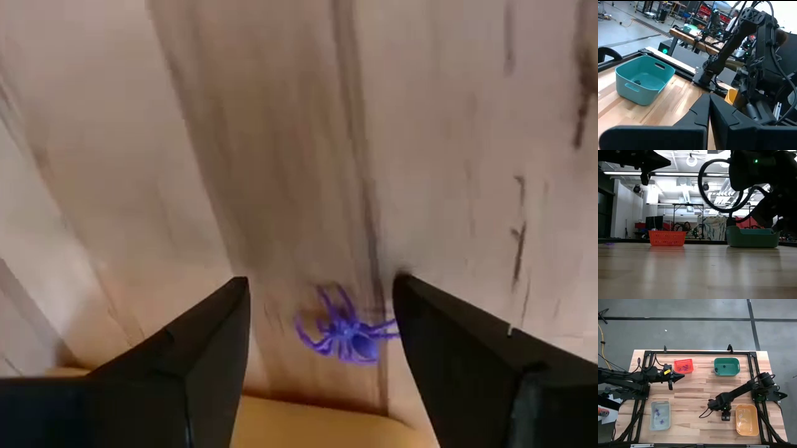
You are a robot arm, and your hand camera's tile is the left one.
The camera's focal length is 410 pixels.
Checking: how far is point column 37, row 79 from my camera right now (millimeters)?
92
Is the tiny purple spider trinket at column 345, row 335 more than 50 mm from where the picture was taken? Reply YES or NO.
YES
How far away does point column 332, row 107 sit from the point where this was shot (millimeters)?
82
Which is closer: point column 459, row 287, point column 286, row 86?
point column 286, row 86
i need the depth for point column 55, row 157
Give it in millimeters.
105
Please report the distance between the lens and point column 594, row 127. Give it in millimeters.
75
Has point column 449, row 194 got more than 180 mm of space between it and the camera? Reply YES or NO.
NO
